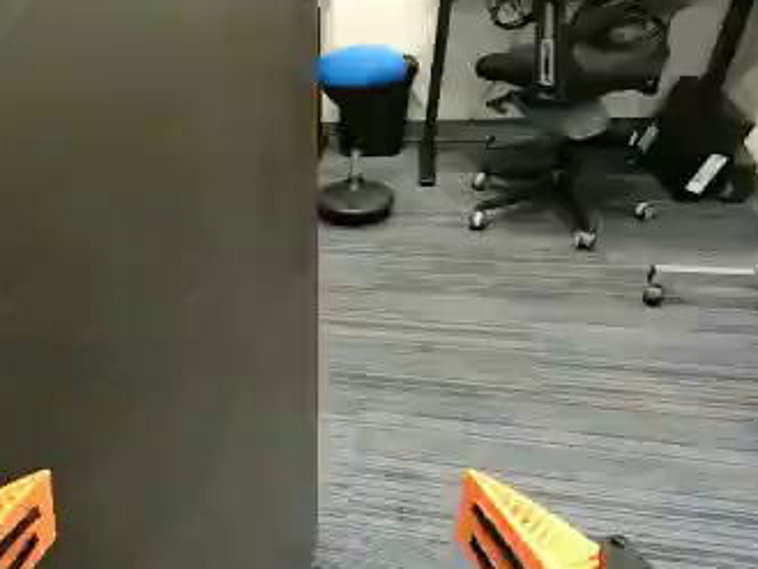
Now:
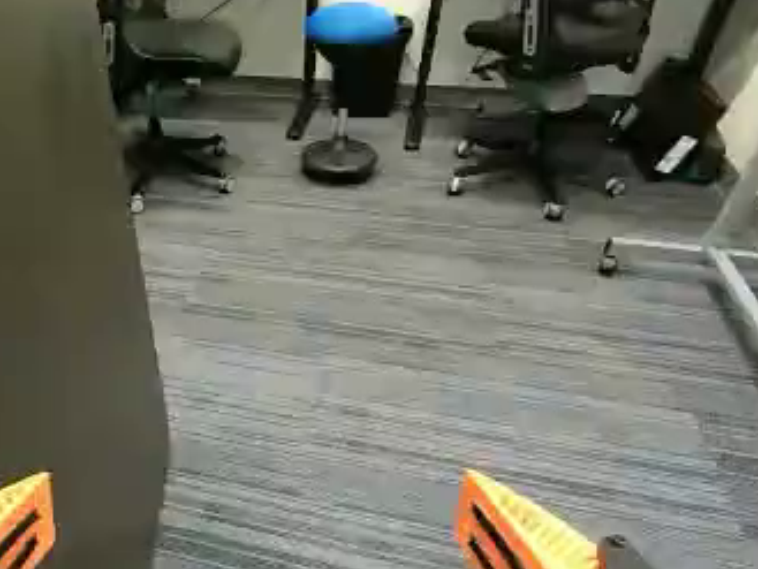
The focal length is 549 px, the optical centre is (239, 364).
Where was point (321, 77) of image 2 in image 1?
[328, 119]
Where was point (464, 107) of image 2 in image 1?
[474, 139]
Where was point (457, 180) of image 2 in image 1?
[479, 214]
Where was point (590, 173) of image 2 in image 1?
[617, 199]
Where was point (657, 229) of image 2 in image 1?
[697, 252]
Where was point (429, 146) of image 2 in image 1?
[444, 181]
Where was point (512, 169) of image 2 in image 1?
[534, 199]
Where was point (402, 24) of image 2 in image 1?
[408, 62]
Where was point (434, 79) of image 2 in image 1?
[442, 114]
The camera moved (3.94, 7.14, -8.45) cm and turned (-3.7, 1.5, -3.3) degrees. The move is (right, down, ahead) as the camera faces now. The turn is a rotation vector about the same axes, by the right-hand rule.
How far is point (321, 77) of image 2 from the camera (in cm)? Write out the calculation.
Match in image 1: (328, 119)
Lens distortion: small
With the camera's turn undone = (328, 119) rotated by (3.7, -1.5, 3.3) degrees = (331, 82)
Disparity in x = 331 − 321 = 10 px
Pixels from centre = 331 − 239 = 92 px
Depth = (focal length × move right − pixels from centre × move ahead) ÷ disparity = (549 × 3.94 − 92 × (-8.45)) ÷ 10 = (2163.06 − (-777.4)) ÷ 10 = 2940.46 ÷ 10 = 294.0 cm
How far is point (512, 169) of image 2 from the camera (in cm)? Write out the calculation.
Match in image 1: (534, 199)
Lens distortion: small
With the camera's turn undone = (534, 199) rotated by (3.7, -1.5, 3.3) degrees = (532, 179)
Disparity in x = 532 − 512 = 20 px
Pixels from centre = 532 − 239 = 293 px
Depth = (focal length × move right − pixels from centre × move ahead) ÷ disparity = (549 × 3.94 − 293 × (-8.45)) ÷ 20 = (2163.06 − (-2475.85)) ÷ 20 = 4638.91 ÷ 20 = 231.9 cm
